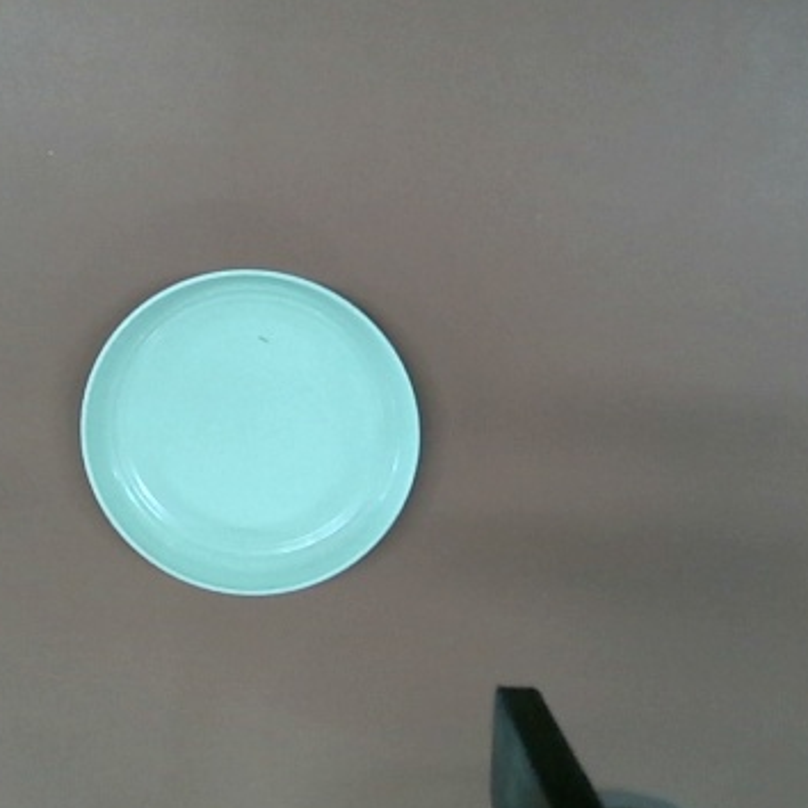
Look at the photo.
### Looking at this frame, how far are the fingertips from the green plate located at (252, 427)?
0.376 metres.

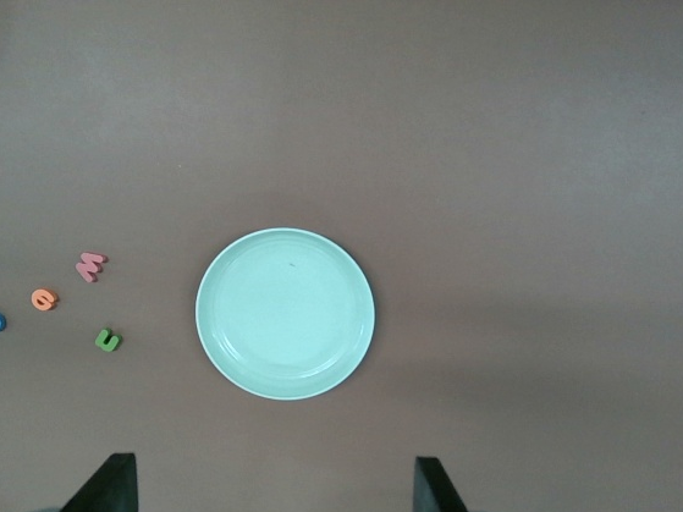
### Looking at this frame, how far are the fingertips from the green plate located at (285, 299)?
0.382 metres.

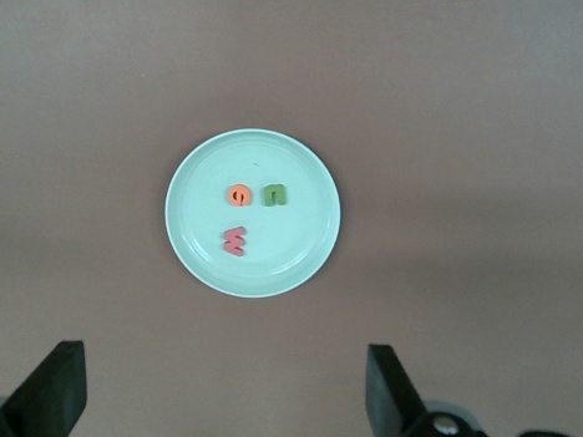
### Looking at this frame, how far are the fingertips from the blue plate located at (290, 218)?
0.405 metres.

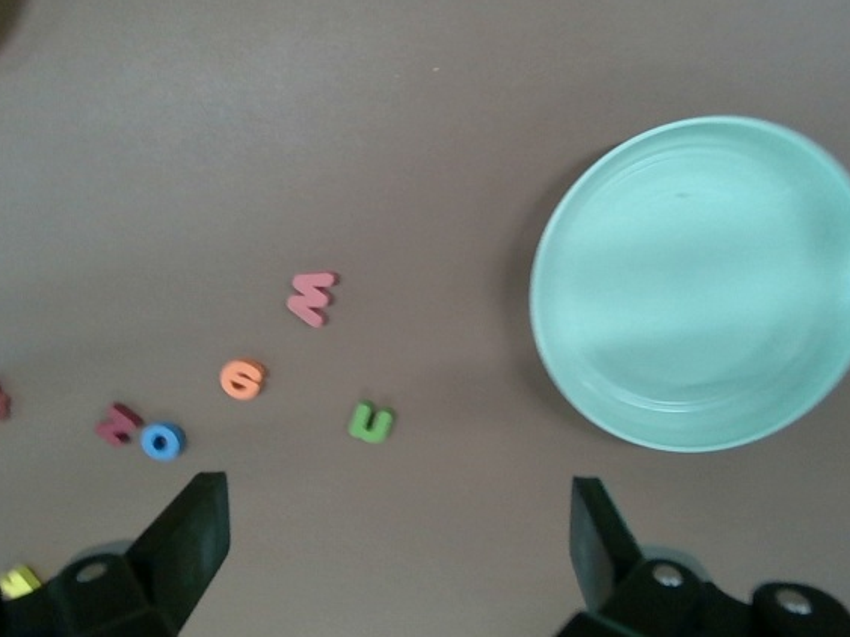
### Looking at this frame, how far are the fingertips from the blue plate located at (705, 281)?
0.262 metres.

